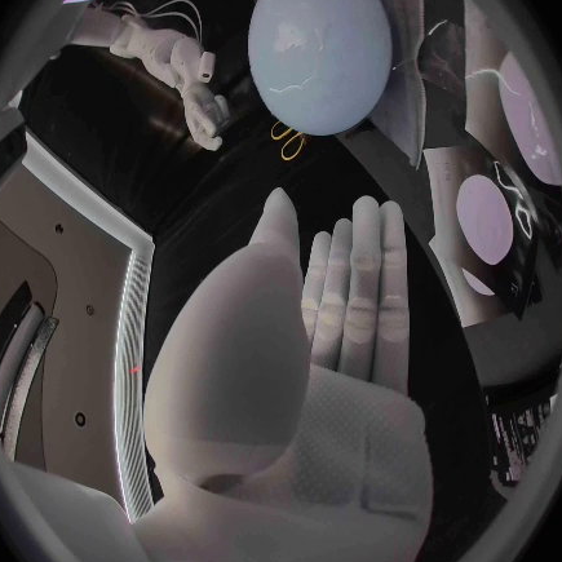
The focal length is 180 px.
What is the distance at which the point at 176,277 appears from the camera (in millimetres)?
1184

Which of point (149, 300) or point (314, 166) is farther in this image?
point (149, 300)

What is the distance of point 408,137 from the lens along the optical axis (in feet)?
0.584

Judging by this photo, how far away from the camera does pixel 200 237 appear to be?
1147 mm

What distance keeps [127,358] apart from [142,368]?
0.148 m

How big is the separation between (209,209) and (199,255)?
286mm

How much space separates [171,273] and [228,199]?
26.12 inches

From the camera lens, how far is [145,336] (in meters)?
1.210

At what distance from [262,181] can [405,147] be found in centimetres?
89.6

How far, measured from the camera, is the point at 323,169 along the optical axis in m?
0.789

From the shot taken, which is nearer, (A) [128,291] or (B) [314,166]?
(B) [314,166]

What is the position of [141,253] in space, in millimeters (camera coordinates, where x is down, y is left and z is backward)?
(-209, 1362, -1386)

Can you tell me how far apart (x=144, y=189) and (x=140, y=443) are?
1.705 m

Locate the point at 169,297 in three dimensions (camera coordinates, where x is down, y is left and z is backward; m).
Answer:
(0.105, 0.834, -1.163)

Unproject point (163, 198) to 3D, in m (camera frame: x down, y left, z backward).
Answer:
(-0.595, 1.050, -1.297)

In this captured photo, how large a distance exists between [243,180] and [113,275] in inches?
50.08

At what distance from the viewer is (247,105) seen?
96.7cm

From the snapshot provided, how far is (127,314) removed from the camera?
1.137 metres

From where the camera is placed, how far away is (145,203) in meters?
1.264

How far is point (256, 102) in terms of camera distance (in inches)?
38.05
